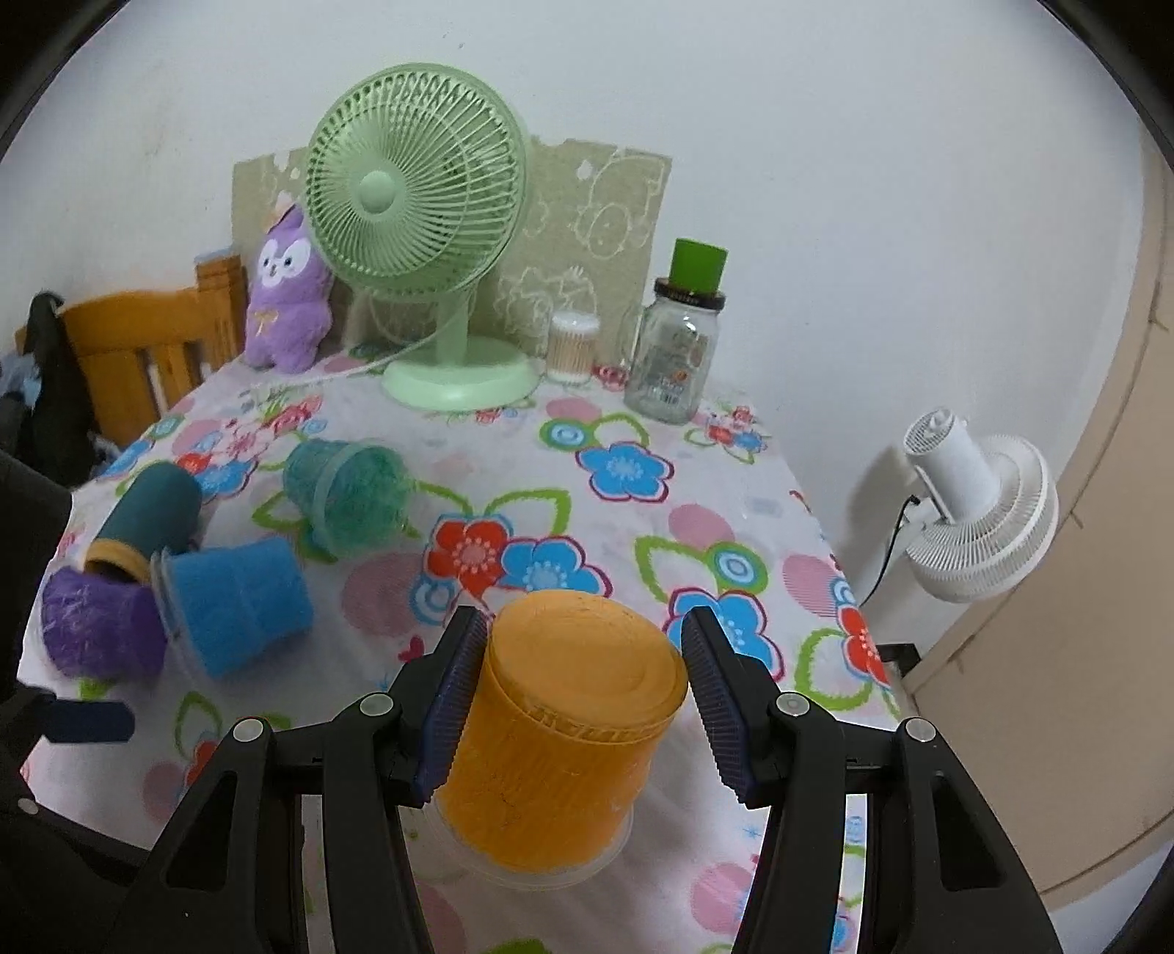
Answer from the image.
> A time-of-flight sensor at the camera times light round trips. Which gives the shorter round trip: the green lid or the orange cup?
the orange cup
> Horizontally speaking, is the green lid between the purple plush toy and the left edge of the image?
no
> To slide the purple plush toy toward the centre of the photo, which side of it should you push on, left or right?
left
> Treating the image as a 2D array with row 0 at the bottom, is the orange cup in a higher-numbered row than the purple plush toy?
no
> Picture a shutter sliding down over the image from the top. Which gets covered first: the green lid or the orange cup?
the green lid
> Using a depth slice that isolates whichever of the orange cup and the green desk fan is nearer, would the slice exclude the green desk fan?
yes
